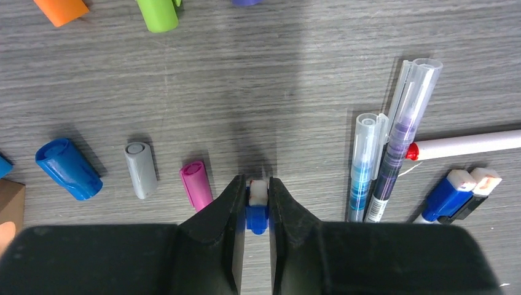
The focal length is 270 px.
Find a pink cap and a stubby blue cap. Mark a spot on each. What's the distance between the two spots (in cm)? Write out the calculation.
Pink cap: pixel (192, 172), depth ≈ 13.9 cm
Stubby blue cap: pixel (255, 211), depth ≈ 12.3 cm
Gap in the image plane ≈ 3.7 cm
Depth gap = 13.9 - 12.3 = 1.6 cm
Distance = √(gap in the image plane² + depth gap²) = √(3.7² + 1.6²) = 4.0 cm
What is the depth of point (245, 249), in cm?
20.4
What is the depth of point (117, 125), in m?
0.127
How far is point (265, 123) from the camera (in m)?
0.130
